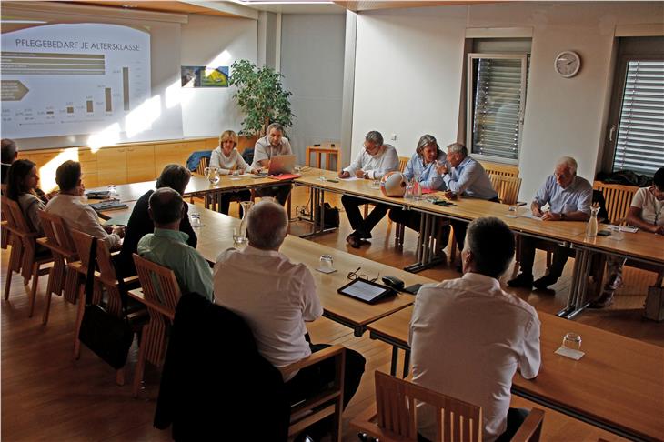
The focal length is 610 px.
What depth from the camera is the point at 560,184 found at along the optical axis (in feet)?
17.7

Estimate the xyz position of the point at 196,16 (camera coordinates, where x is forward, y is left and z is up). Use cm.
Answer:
(1010, 223, 337)

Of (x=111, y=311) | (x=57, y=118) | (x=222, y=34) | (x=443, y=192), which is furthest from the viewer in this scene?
(x=222, y=34)

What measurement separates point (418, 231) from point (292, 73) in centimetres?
538

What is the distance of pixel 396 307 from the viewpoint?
3.14 metres

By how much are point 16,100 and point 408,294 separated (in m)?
7.14

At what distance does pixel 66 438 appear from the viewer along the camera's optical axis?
10.4 ft

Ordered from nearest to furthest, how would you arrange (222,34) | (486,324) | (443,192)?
1. (486,324)
2. (443,192)
3. (222,34)

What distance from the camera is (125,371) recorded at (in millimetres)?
3863

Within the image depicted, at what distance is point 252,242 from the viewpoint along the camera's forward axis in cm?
269

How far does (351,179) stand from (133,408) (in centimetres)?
414

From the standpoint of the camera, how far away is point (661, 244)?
4.63 m

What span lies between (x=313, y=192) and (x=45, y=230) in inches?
153

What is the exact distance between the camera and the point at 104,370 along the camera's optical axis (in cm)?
389

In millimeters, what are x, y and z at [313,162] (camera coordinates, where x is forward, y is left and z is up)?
(10820, 330, 1038)

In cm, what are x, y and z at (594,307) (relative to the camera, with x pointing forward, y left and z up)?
(524, -225, -74)

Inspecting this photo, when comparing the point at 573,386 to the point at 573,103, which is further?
the point at 573,103

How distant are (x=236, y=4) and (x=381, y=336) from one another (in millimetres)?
8387

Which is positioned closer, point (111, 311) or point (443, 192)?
point (111, 311)

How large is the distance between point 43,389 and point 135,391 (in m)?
0.57

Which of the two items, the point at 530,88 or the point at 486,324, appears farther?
the point at 530,88

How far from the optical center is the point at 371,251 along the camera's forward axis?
6734 mm

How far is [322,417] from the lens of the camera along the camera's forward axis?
2.87m
